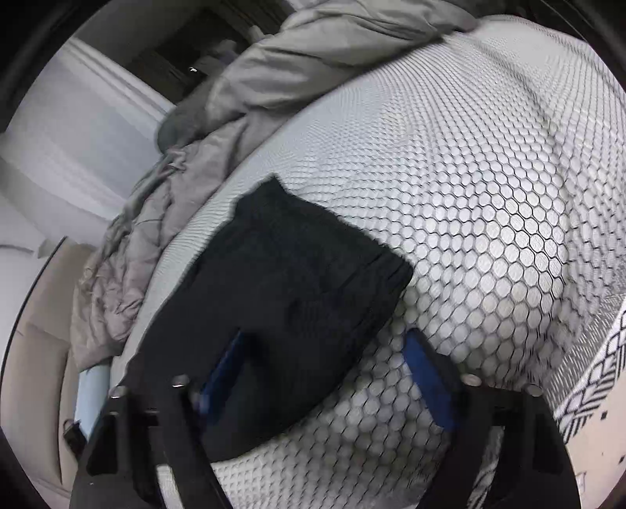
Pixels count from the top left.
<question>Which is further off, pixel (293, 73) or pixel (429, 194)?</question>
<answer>Pixel (293, 73)</answer>
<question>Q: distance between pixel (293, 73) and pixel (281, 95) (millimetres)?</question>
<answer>Approx. 65 mm</answer>
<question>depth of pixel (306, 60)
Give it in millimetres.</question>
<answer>Approx. 337 mm</answer>
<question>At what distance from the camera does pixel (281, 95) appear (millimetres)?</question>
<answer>Approx. 427 mm</answer>
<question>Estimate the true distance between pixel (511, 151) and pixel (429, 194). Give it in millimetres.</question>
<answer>Approx. 78 mm</answer>
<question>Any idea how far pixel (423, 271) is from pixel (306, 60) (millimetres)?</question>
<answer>Approx. 453 mm</answer>
